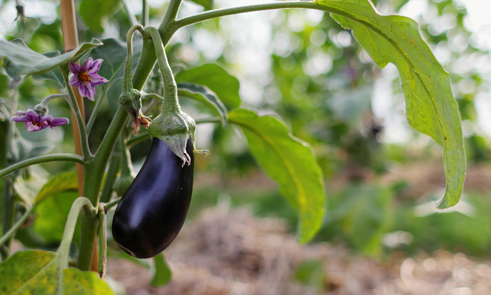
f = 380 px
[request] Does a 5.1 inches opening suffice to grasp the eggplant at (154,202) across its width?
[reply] yes
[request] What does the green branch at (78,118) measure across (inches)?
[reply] 0.2 inches
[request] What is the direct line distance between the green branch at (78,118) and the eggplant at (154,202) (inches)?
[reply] 4.9 inches
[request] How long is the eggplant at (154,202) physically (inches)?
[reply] 4.4 inches
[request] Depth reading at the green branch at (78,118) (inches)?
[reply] 14.4 inches
